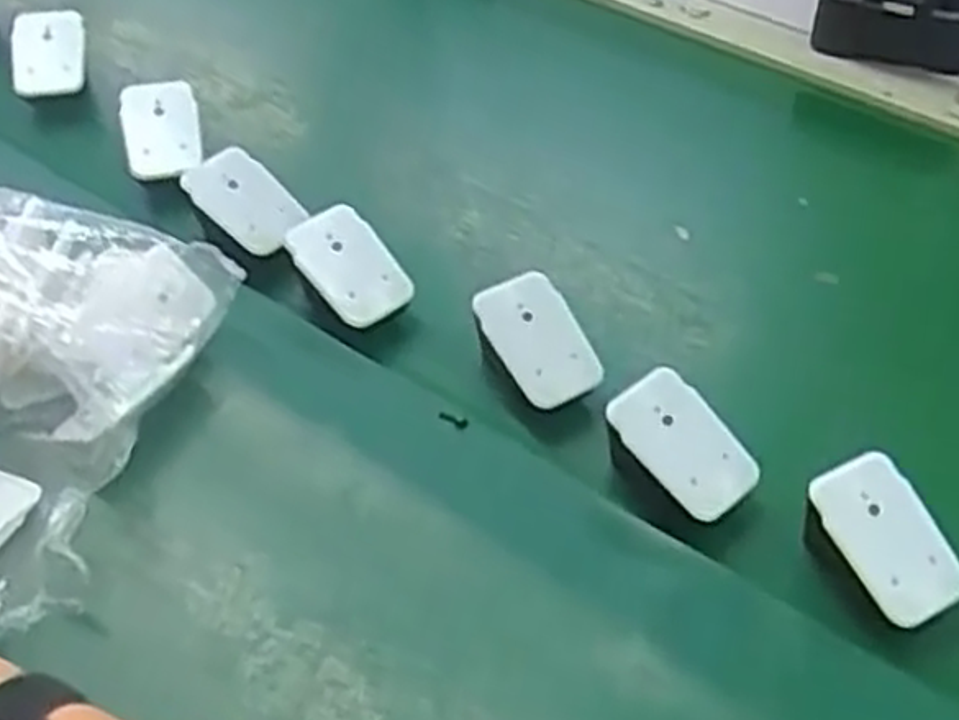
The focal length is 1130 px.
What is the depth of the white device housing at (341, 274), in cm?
60.1
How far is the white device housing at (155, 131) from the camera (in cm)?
66.6
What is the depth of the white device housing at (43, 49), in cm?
71.2
